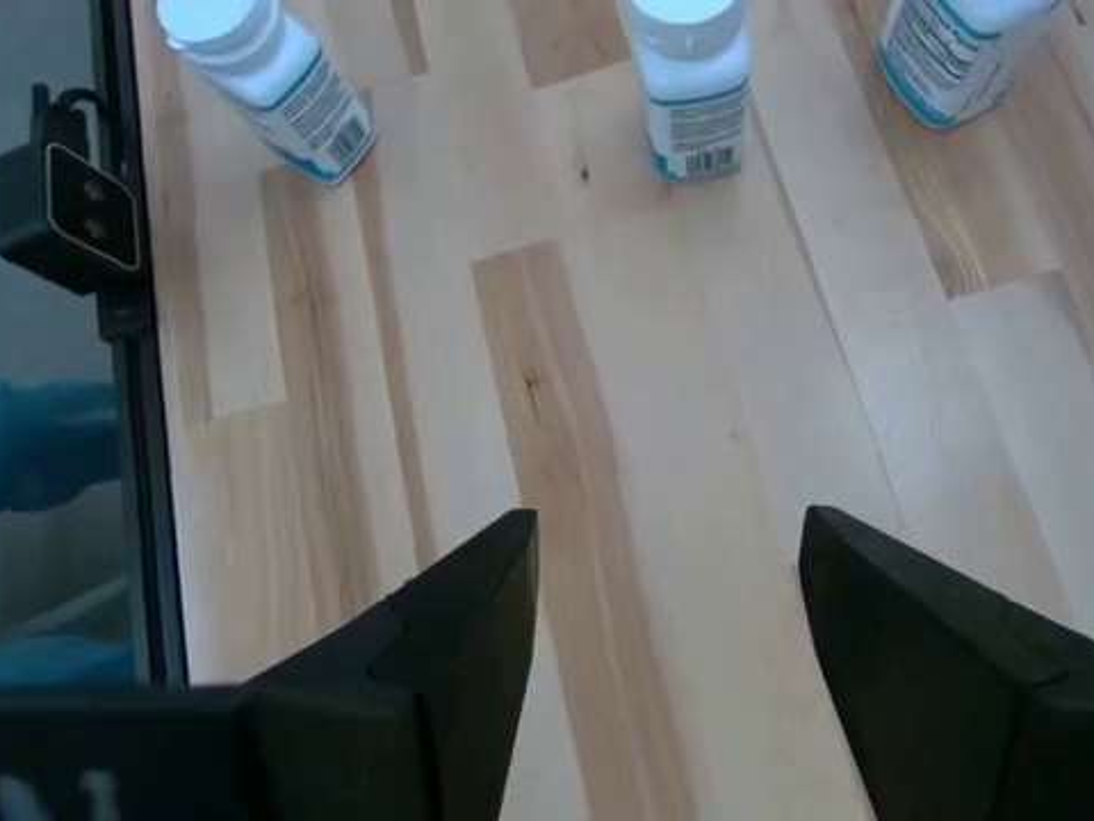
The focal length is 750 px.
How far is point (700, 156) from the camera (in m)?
0.29
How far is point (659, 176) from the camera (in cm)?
30.9
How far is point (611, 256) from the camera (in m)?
0.30
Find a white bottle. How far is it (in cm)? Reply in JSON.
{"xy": [682, 37], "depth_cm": 23.4}
